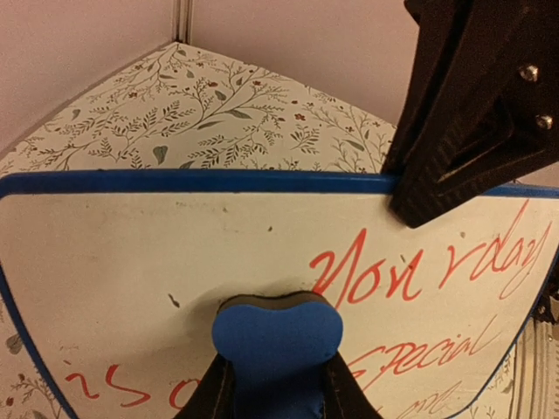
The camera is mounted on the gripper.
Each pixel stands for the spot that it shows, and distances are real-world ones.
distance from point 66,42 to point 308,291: 48.6 centimetres
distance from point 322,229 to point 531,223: 12.2 centimetres
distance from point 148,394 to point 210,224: 8.7 centimetres
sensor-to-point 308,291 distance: 9.6 centimetres
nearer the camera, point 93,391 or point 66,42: Point 93,391
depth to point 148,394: 10.2 centimetres
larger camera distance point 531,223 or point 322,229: Point 531,223
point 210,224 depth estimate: 8.2 centimetres
